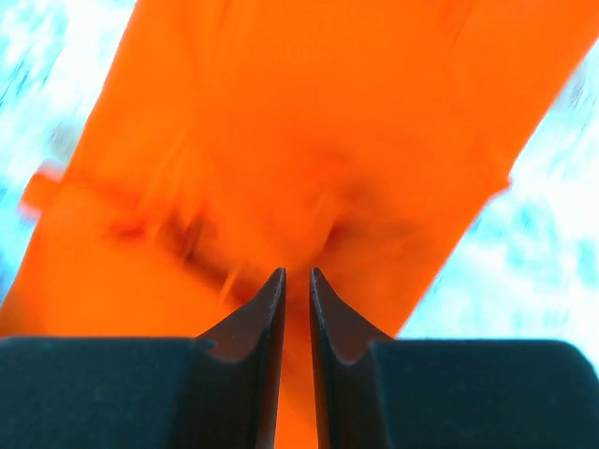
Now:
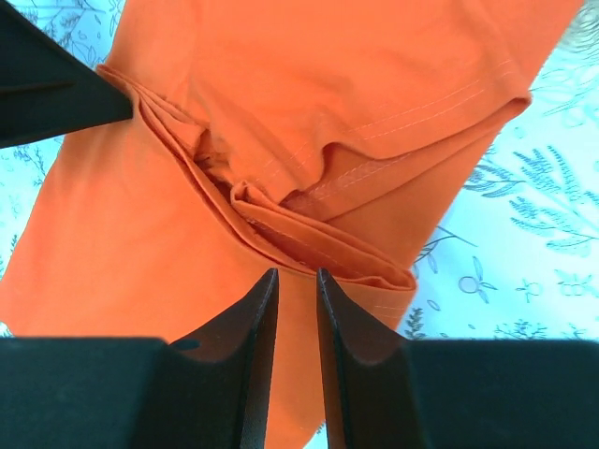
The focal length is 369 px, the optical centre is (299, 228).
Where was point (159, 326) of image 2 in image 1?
hidden
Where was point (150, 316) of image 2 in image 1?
hidden
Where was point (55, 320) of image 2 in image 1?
hidden
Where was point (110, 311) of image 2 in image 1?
hidden
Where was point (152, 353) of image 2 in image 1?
on the gripper
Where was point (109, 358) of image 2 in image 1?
on the gripper
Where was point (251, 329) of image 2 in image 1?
on the gripper
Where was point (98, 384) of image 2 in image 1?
on the gripper
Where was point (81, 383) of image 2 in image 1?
on the gripper
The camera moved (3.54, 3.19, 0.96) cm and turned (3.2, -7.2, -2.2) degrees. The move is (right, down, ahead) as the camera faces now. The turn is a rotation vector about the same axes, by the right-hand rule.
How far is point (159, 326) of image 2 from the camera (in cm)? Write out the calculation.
Match in image 1: hidden, so can't triangulate
Estimated depth ≈ 22.2 cm
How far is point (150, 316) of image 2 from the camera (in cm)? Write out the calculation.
Match in image 1: hidden, so can't triangulate
Estimated depth ≈ 22.3 cm
